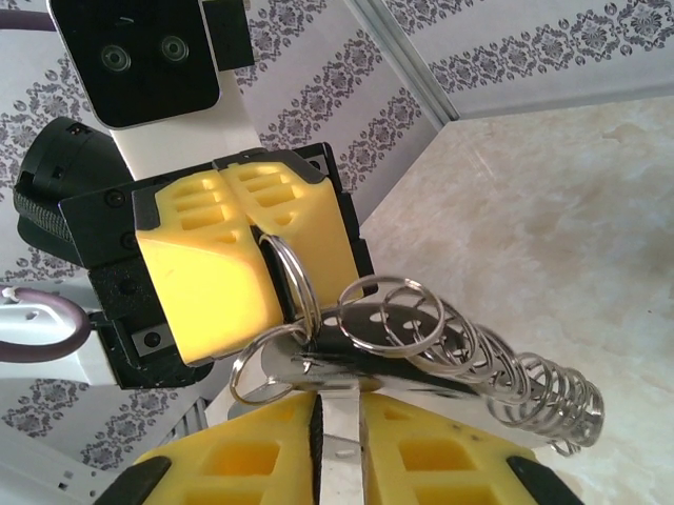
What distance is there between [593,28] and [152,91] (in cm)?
57.4

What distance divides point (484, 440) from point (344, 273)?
50 mm

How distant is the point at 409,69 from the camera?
787mm

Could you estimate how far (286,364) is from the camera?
0.082 meters

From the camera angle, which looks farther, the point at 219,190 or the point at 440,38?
the point at 440,38

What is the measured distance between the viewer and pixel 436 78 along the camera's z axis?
2.588ft

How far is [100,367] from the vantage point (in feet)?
0.826

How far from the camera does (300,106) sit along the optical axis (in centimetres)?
73.2

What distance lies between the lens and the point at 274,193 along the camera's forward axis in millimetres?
109

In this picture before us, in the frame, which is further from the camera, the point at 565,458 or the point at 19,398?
the point at 19,398

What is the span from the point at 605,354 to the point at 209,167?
1.116ft

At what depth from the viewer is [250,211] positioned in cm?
9.8

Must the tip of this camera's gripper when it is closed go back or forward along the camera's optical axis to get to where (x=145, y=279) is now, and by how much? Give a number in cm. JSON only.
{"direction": "forward", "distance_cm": 5.7}

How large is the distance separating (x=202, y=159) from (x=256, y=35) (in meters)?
0.614

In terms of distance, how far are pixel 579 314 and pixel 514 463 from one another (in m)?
0.363

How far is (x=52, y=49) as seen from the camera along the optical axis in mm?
571

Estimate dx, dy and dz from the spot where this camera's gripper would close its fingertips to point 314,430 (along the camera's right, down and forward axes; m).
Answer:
(-0.005, -0.001, -0.011)

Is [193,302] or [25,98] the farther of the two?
[25,98]

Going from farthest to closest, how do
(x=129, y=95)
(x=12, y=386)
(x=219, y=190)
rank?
(x=12, y=386) → (x=129, y=95) → (x=219, y=190)

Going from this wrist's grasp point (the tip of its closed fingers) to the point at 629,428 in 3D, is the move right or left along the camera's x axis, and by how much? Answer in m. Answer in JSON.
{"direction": "right", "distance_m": 0.206}

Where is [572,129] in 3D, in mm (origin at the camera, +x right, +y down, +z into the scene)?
(308, -167, 538)

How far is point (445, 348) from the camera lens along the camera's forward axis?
81mm

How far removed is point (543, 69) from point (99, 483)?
76.2 centimetres

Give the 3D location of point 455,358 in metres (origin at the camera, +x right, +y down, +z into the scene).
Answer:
(0.023, 0.020, 0.082)

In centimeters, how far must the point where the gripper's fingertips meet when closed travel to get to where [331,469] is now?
40.5

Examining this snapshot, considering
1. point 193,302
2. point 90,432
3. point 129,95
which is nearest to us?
point 193,302

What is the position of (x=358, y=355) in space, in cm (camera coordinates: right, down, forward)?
(0.4, 1.8, 7.7)
